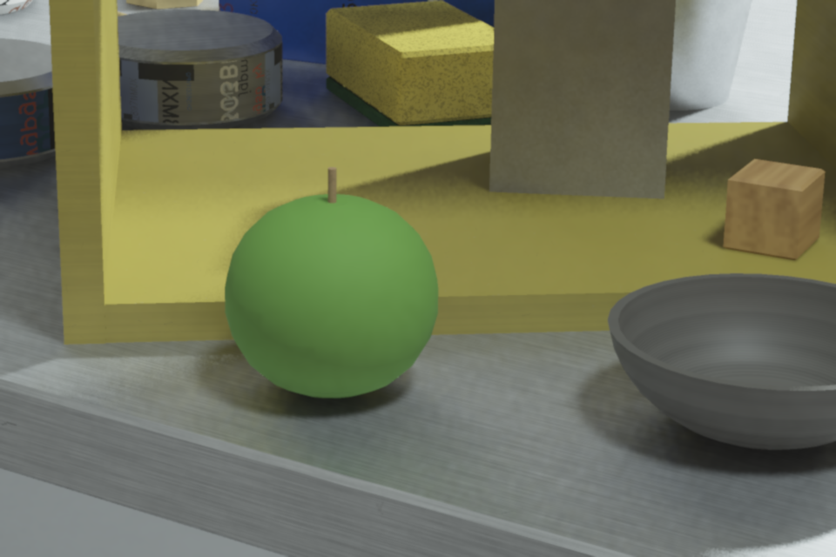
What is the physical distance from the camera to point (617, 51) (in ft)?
2.426

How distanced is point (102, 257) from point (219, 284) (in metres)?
0.042

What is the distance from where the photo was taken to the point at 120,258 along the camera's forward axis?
2.253ft

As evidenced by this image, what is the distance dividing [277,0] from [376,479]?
46.8 cm

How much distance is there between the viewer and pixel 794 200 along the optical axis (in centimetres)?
68.8

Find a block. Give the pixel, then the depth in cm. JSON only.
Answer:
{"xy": [773, 209], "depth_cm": 69.2}

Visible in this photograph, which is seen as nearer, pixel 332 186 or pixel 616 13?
pixel 332 186

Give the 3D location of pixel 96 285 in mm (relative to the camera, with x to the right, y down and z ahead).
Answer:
(-99, 2, 643)

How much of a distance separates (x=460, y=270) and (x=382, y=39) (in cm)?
22.1

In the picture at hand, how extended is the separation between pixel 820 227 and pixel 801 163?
0.078 meters

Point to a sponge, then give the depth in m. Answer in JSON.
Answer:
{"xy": [411, 63], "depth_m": 0.858}

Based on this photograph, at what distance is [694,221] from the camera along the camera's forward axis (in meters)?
0.733

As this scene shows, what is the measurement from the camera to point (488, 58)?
0.871 meters

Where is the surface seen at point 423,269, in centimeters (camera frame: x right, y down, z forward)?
(0.2, -0.3, 59.7)

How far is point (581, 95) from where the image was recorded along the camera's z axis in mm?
746

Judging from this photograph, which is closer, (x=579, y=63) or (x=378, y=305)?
(x=378, y=305)

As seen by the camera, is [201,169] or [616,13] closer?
[616,13]

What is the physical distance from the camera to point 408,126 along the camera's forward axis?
842 millimetres

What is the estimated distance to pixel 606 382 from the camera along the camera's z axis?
627 mm
